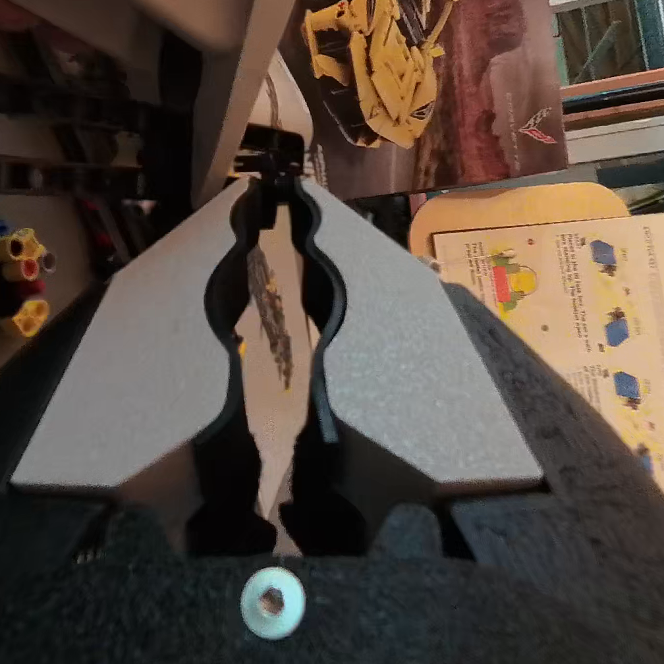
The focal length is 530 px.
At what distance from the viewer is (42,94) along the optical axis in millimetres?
97

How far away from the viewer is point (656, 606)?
0.062 metres

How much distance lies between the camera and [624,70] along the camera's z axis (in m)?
4.225

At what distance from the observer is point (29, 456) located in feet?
0.221

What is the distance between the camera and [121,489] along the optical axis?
65 millimetres

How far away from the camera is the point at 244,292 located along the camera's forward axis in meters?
0.108

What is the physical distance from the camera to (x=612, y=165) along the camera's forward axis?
3.900 m

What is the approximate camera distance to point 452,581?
5.8cm
